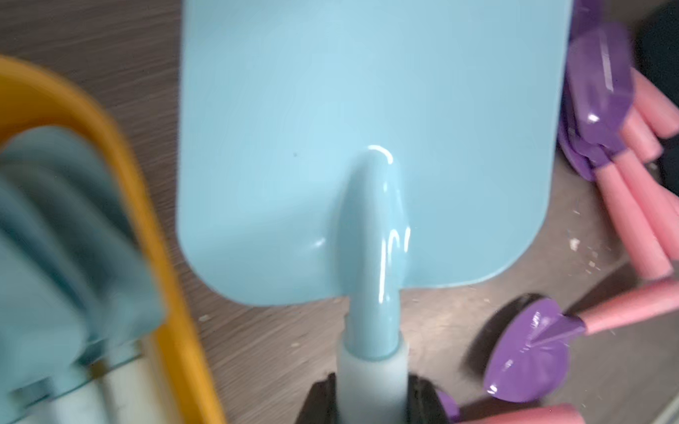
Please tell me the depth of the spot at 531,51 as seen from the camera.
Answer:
67mm.
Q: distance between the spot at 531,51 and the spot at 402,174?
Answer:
36mm.
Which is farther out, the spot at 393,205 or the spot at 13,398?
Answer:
The spot at 13,398.
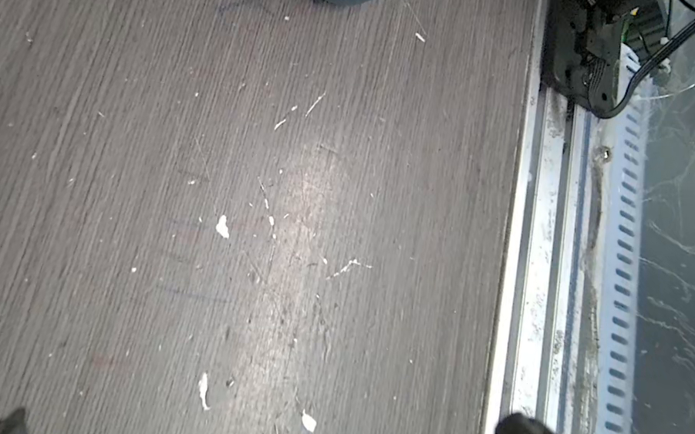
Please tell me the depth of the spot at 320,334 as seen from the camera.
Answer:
291mm.
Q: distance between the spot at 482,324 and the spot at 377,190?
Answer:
106mm.
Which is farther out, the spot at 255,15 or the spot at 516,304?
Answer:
The spot at 516,304.
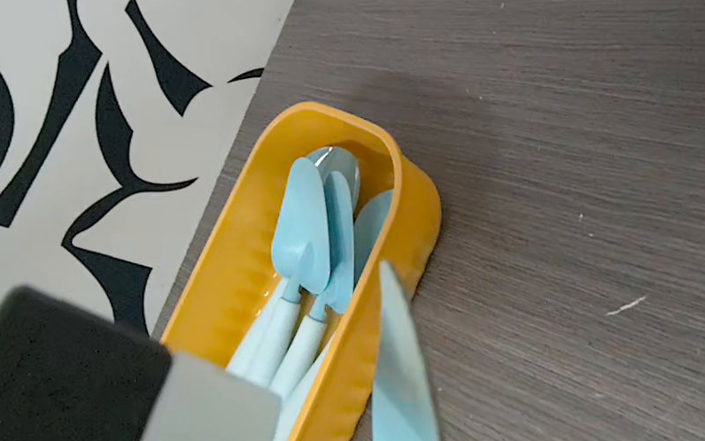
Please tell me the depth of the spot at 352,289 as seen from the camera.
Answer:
418mm.
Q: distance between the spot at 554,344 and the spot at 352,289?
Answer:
143mm.
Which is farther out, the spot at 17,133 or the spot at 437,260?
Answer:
The spot at 17,133.
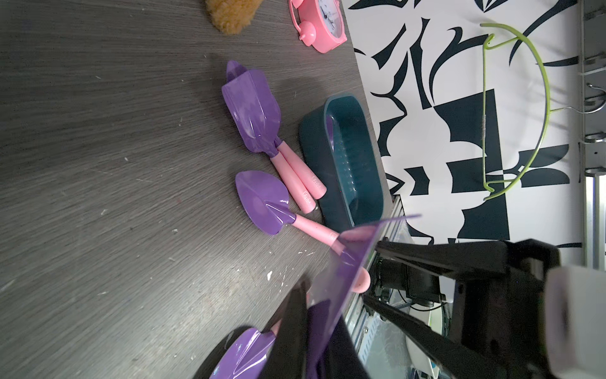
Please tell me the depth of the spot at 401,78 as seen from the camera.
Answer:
644mm.
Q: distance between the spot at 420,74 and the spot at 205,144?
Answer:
634mm.
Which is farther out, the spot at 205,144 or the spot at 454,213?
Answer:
The spot at 454,213.
